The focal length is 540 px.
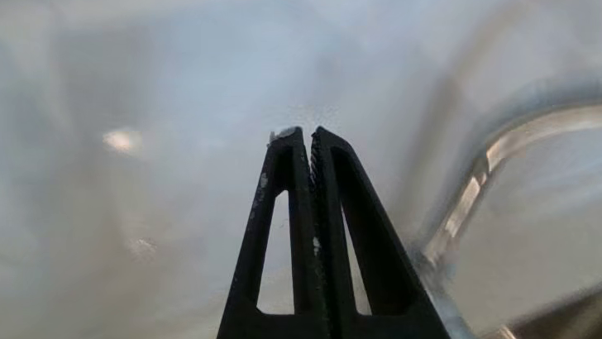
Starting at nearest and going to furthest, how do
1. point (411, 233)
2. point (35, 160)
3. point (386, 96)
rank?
point (35, 160) < point (386, 96) < point (411, 233)

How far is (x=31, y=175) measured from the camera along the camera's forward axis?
1.043ft

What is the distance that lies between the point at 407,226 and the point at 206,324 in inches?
8.67

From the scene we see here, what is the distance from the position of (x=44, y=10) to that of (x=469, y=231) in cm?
49.4

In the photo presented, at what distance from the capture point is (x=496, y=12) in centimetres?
38.3

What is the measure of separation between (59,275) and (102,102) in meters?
0.158

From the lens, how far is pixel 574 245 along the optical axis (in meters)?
0.628

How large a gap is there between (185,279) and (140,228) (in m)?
0.085

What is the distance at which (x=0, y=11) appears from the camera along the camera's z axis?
0.801 feet

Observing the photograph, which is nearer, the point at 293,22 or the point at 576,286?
the point at 293,22

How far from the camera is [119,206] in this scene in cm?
36.7

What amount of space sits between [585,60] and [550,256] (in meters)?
0.237

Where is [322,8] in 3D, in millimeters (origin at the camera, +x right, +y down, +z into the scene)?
(12, -96, 324)

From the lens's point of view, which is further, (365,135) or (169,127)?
(365,135)

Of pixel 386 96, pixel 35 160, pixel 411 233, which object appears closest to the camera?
pixel 35 160

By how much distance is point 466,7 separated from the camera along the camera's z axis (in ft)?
1.206

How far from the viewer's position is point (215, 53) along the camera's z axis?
314mm

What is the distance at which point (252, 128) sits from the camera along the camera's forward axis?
36.8 cm

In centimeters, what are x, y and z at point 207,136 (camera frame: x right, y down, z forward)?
(-6.4, -2.2, 35.7)

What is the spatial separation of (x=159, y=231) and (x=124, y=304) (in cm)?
8.9

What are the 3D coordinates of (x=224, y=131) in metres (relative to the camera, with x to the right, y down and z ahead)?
(-0.053, -0.025, 0.360)

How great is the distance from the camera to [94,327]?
1.459 ft
